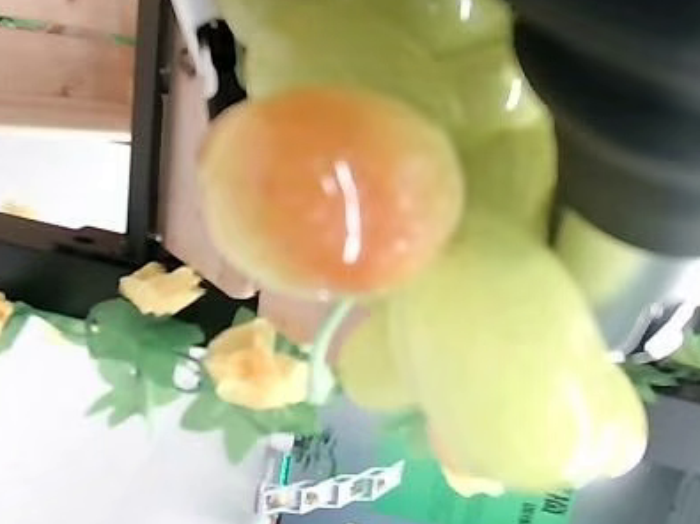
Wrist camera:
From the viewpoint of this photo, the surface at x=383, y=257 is seventy-one millimetres away.
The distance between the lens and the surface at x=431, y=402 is eighty-five millimetres.
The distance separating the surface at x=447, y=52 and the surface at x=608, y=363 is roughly fifty-three millimetres.
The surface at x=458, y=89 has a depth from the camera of eighty-three millimetres.
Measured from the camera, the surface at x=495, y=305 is seventy-six millimetres away.
